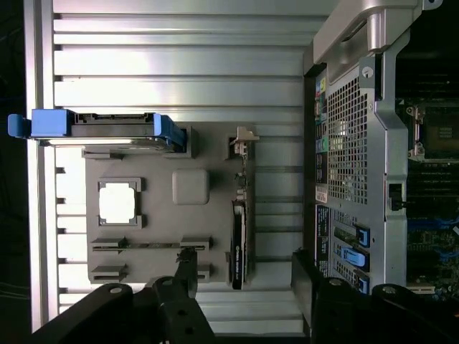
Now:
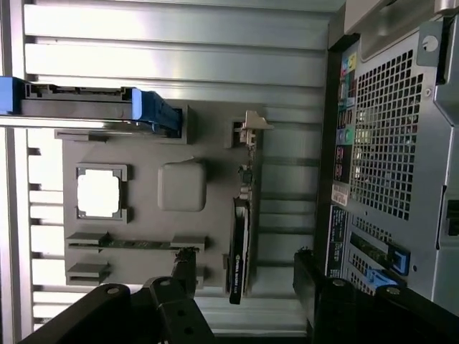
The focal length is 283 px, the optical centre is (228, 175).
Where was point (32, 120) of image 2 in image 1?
[78, 140]
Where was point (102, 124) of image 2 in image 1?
[130, 140]
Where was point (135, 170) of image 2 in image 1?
[148, 182]
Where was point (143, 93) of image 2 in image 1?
[161, 116]
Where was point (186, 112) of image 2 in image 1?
[190, 131]
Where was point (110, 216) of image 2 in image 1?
[127, 222]
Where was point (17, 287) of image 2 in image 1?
[45, 290]
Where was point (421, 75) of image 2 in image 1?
[366, 94]
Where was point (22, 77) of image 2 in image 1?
[52, 108]
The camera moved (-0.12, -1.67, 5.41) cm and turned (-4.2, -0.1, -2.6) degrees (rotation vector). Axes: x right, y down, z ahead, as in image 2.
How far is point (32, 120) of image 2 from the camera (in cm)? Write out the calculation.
Match in image 1: (78, 140)
Lens distortion: small
Without the rotation = (78, 140) rotated by (4.2, 0.1, 2.6) degrees = (79, 112)
Shift in x = 79 − 32 = 47 px
Pixels from centre = 79 − 228 = -149 px
Depth = (focal length × move right − pixels from centre × move ahead) / shift = (283 × (-0.12) − (-149) × 5.41) / 47 = (-33.96 − (-806.09)) / 47 = 772.13 / 47 = 16.4 cm
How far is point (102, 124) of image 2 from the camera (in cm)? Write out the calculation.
Match in image 1: (130, 140)
Lens distortion: small
Without the rotation = (130, 140) rotated by (4.2, 0.1, 2.6) degrees = (132, 114)
Shift in x = 132 − 102 = 30 px
Pixels from centre = 132 − 228 = -96 px
Depth = (focal length × move right − pixels from centre × move ahead) / shift = (283 × (-0.12) − (-96) × 5.41) / 30 = (-33.96 − (-519.36)) / 30 = 485.4 / 30 = 16.2 cm
